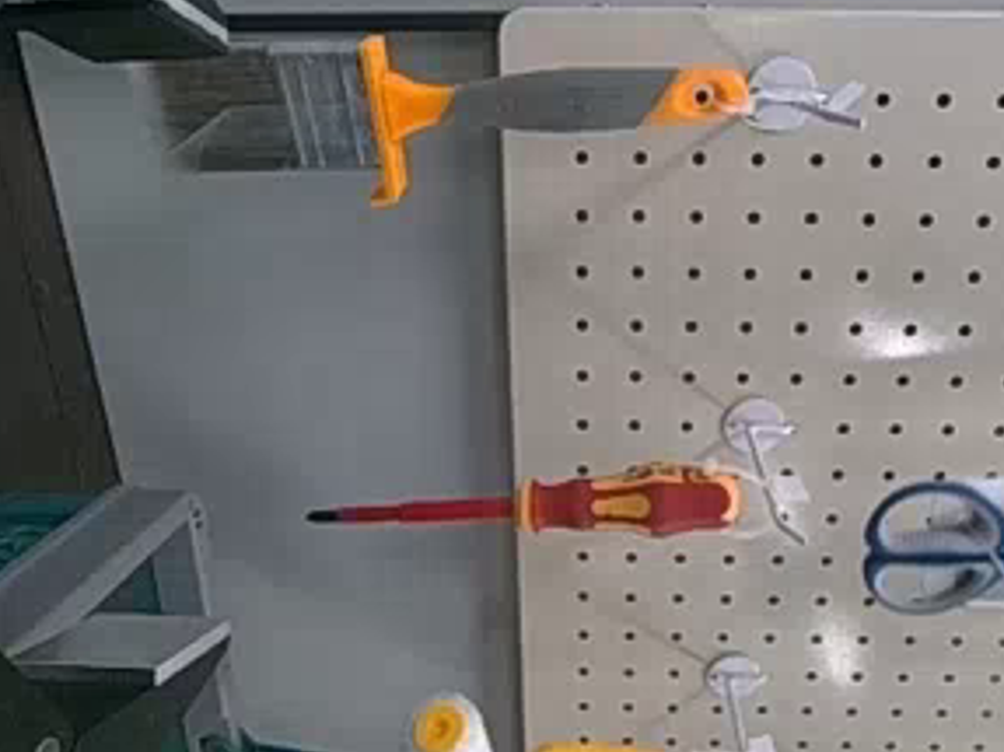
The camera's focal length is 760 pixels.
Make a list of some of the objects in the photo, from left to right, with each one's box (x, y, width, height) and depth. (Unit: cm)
1. red yellow screwdriver: [308, 462, 434, 77]; 33.5 cm
2. yellow plastic object: [360, 35, 95, 171]; 29.1 cm
3. yellow plastic object: [644, 66, 105, 60]; 28.7 cm
4. white pegboard hook: [721, 399, 87, 147]; 41.8 cm
5. white pegboard hook: [745, 56, 123, 77]; 35.5 cm

